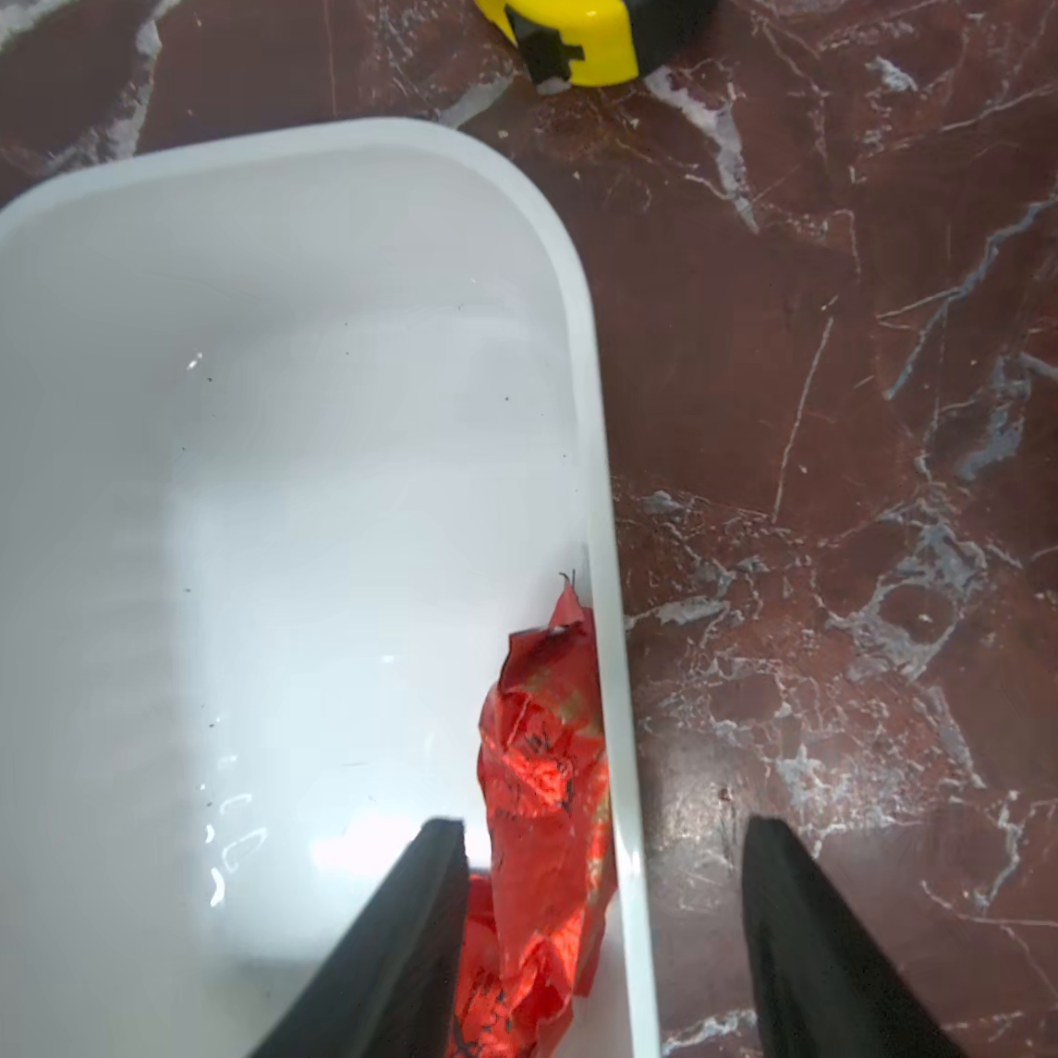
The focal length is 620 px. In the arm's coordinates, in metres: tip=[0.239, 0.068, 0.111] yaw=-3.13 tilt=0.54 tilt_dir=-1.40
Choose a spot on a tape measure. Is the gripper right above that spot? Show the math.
Tape measure: at (593, 12)
Spot straight below the gripper: (620, 766)
Offset right in the image ~ -0.010 m
Offset up in the image ~ 0.175 m
Image right, in the arm's axes = (cos(yaw), sin(yaw)) = (cos(-3.13), sin(-3.13)) = (-1.000, -0.012)
Image up, in the arm's axes = (-sin(yaw), cos(yaw)) = (0.012, -1.000)
Move = offset right * image right + offset up * image up = -0.010 * (-1.000, -0.012) + 0.175 * (0.012, -1.000) = (0.012, -0.175) m
Goal = tip + move = (0.239, 0.068) + (0.012, -0.175) = (0.251, -0.107) m
Length of the move = sqrt(0.012**2 + (-0.175)**2) = 0.175 m
Lined up (within 0.02 m)? 0.175 >= 0.02, so no
